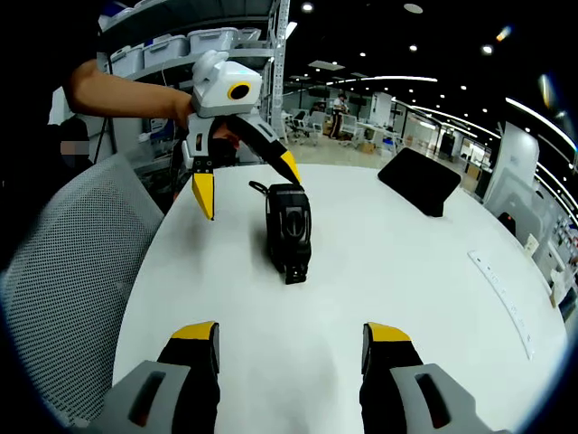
(1) Q: distance between pixel column 337, row 197 and the tape measure near column 289, row 229?
Solution: 22.1 cm.
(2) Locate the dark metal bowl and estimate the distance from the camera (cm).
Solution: Dark metal bowl not found.
(3) Measure how far pixel column 371, row 116 and pixel column 420, row 265 are from each other.
Solution: 528.0 cm.
